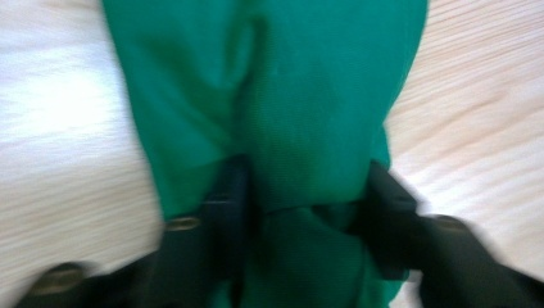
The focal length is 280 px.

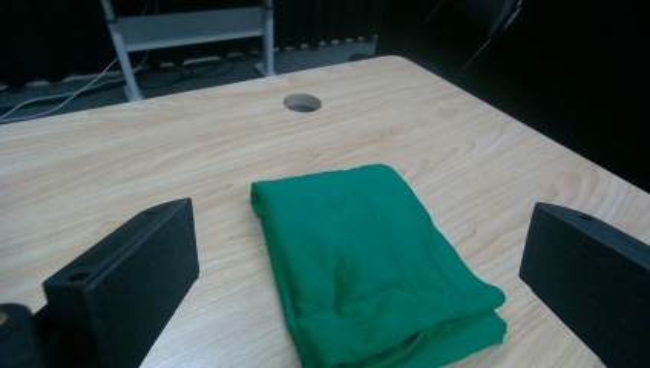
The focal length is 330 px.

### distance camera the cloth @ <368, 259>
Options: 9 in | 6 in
9 in

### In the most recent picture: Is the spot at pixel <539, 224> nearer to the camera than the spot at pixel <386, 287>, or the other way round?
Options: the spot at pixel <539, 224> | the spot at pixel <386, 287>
the spot at pixel <539, 224>

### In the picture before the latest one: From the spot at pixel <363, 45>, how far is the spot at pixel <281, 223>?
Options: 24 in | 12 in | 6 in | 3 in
3 in

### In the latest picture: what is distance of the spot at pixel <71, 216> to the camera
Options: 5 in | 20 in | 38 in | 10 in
10 in

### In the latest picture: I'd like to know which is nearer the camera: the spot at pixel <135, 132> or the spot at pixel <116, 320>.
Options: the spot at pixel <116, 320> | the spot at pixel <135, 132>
the spot at pixel <116, 320>

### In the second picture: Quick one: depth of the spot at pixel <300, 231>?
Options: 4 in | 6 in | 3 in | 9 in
9 in

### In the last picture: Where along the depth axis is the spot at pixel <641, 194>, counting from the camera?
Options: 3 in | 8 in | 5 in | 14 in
14 in

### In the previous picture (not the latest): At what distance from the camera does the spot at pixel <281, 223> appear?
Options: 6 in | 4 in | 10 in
4 in

